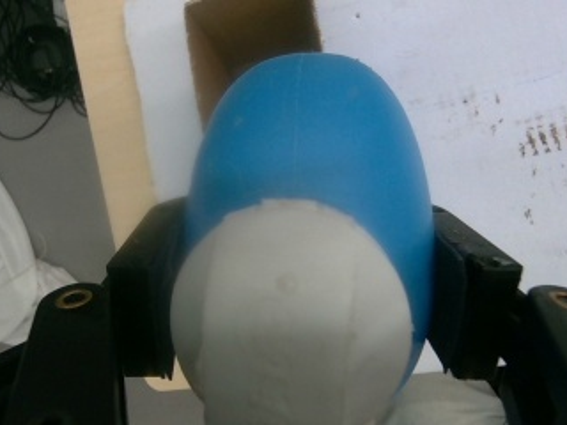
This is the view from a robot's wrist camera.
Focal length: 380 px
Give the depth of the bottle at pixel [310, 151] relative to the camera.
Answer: 3.0 inches.
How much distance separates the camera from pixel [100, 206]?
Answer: 44.3 inches.
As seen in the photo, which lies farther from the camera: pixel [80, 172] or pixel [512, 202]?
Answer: Pixel [80, 172].
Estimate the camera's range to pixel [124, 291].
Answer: 2.8 inches.
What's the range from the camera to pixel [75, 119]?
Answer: 43.8 inches.
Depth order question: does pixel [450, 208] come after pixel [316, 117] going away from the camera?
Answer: Yes.
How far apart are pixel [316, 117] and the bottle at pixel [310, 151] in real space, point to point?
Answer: 0.3 inches.
